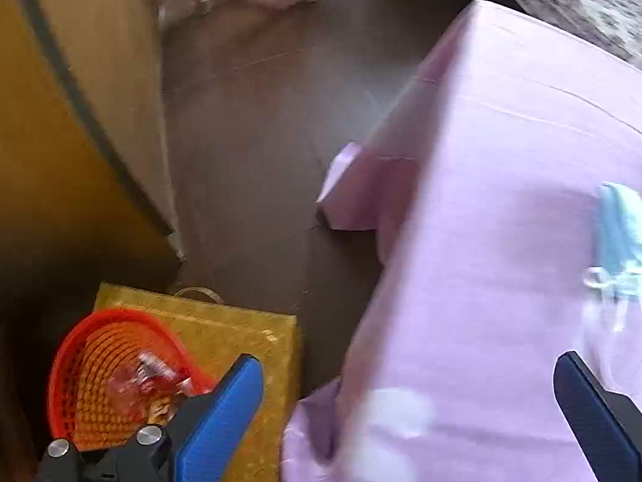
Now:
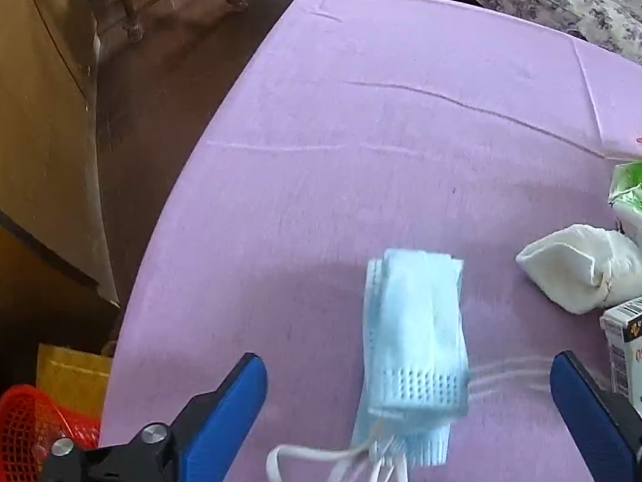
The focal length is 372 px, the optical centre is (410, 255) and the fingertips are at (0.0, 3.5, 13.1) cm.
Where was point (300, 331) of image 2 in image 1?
[560, 224]
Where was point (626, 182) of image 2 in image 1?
out of view
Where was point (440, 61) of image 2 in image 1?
[589, 83]
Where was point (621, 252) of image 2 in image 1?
out of view
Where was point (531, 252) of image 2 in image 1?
out of view
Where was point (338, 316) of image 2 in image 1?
[578, 219]
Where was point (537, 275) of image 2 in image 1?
out of view
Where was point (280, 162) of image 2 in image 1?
[521, 124]
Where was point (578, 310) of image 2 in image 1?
out of view
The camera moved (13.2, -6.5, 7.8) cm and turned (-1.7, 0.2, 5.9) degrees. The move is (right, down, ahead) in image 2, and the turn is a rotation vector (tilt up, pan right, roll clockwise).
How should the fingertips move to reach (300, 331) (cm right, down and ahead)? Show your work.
In image 1: (560, 224)
Lens distortion: too large to triangulate
Depth by eye ≈ 13.8 cm
Right of the camera ≈ -4.2 cm
Down from the camera ≈ 3.0 cm
Offset = (right, down, depth) - fingertips = (-4.2, 3.0, 13.8) - (0.0, 3.5, 13.1) = (-4.2, -0.5, 0.7) cm
Between the fingers? maybe
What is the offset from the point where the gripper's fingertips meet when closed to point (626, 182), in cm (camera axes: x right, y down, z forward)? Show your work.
In image 1: out of view, so can't triangulate
Depth by eye ≈ 15.6 cm
Right of the camera ≈ 10.5 cm
Down from the camera ≈ -3.5 cm
Offset = (right, down, depth) - fingertips = (10.5, -3.5, 15.6) - (0.0, 3.5, 13.1) = (10.5, -7.0, 2.5) cm
Between the fingers? no
